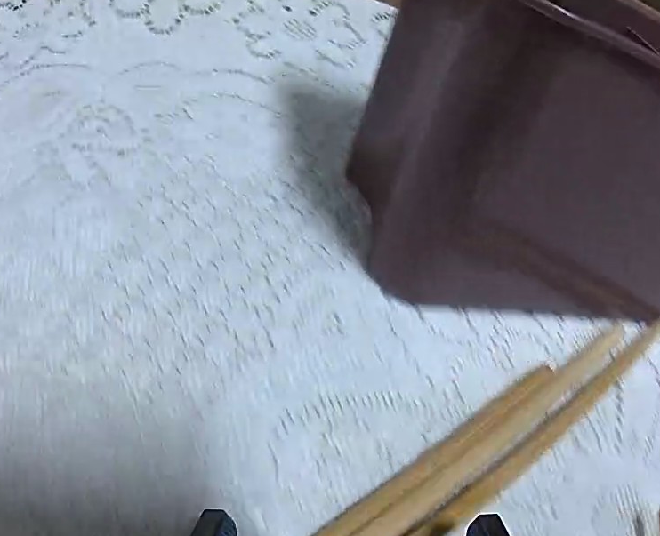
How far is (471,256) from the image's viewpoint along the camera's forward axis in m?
0.163

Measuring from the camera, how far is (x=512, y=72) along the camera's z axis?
118 millimetres

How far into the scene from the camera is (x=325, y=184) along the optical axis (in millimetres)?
207

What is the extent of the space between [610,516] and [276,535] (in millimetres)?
105

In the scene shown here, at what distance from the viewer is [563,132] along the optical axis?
5.07 inches

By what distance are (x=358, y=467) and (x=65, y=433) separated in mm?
76

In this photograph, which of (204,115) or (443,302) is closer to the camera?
(443,302)

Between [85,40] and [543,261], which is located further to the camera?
[85,40]

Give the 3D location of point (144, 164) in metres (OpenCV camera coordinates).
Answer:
(-0.067, -0.040, 0.191)

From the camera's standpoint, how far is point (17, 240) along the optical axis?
0.157 m

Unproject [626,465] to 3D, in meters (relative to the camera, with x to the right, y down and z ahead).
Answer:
(0.101, 0.063, 0.157)

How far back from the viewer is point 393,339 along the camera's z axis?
0.546 ft

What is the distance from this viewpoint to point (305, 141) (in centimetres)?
22.3

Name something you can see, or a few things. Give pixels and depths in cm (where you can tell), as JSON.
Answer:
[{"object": "round white lace-covered table", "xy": [61, 241]}, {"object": "purple utensil holder", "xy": [559, 169], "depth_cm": 13.8}]

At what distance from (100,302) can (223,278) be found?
38 mm

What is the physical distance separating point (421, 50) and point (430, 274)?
0.069 metres

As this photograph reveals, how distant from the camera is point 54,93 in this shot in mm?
211
